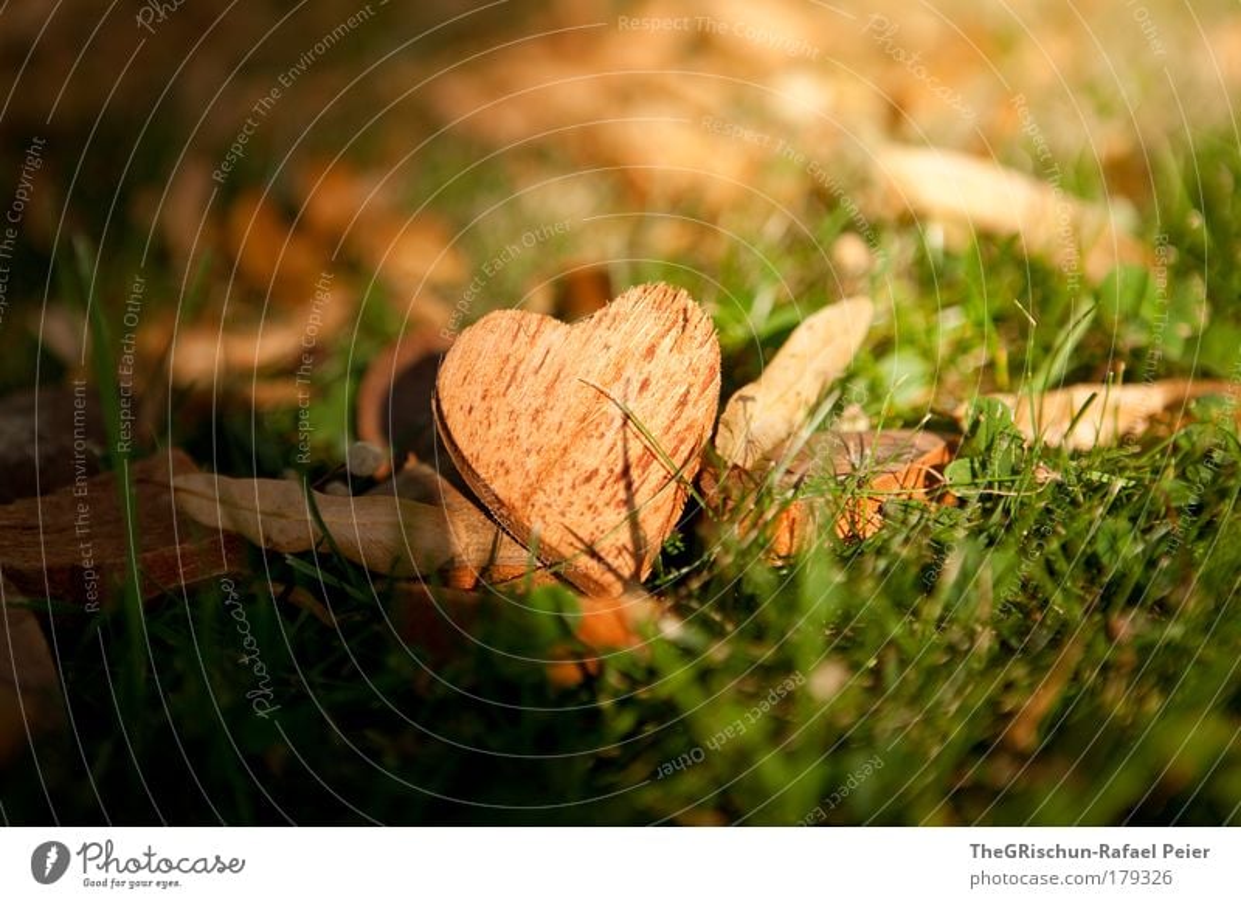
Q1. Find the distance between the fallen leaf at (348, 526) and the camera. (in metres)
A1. 0.261 m.

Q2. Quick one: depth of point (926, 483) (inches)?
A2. 10.5 in.

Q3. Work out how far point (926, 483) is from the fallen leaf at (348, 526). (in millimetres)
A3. 83 mm.

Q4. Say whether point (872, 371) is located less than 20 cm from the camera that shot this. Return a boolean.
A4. False

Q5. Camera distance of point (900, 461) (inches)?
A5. 10.4 in.

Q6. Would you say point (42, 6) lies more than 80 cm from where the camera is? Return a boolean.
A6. False

